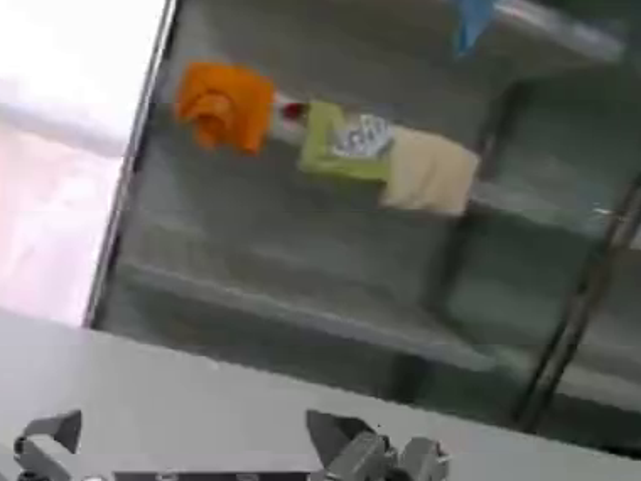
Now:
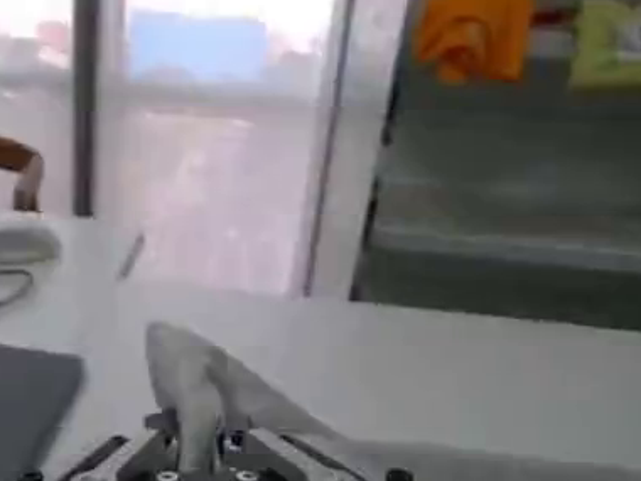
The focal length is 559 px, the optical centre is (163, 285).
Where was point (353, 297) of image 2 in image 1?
[93, 325]
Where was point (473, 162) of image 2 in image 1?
[246, 223]
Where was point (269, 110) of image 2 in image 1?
[82, 143]
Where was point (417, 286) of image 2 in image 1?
[189, 327]
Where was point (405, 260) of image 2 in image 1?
[181, 302]
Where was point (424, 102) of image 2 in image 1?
[209, 162]
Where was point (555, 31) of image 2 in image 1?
[295, 122]
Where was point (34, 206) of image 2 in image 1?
out of view
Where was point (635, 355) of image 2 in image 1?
[224, 382]
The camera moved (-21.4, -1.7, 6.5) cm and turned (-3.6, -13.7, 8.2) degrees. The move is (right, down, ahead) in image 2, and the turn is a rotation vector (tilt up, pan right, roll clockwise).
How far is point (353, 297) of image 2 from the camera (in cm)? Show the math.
Match in image 1: (93, 325)
Lens distortion: small
Without the rotation = (93, 325) rotated by (3.6, 13.7, -8.2) degrees = (231, 290)
Parallax in x = 231 − 353 = -122 px
Pixels from centre = 231 − 163 = 68 px
Depth = (focal length × move right − pixels from centre × move ahead) / parallax = (559 × (-21.4) − 68 × 6.5) / (-122) = (-11962.6 − 442) / (-122) = -12404.6 / (-122) = 101.7 cm
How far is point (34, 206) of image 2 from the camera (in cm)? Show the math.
Match in image 1: out of view, so can't triangulate
Depth by eye ≈ 142.0 cm
